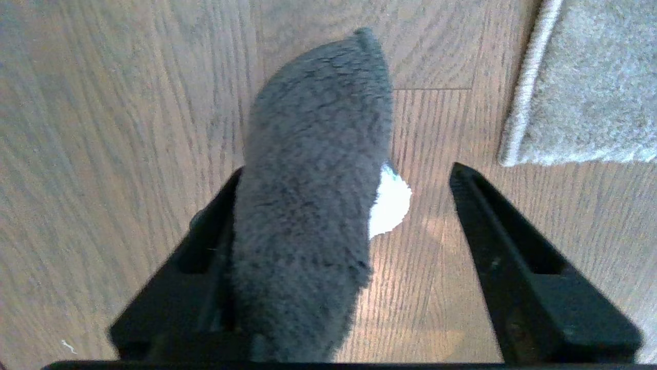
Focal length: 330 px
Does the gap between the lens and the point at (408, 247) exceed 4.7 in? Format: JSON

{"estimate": true}

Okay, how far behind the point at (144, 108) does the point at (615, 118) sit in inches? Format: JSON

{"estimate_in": 1.1}

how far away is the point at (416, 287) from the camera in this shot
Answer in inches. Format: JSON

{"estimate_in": 11.0}

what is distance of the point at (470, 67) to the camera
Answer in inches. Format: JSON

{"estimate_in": 7.5}

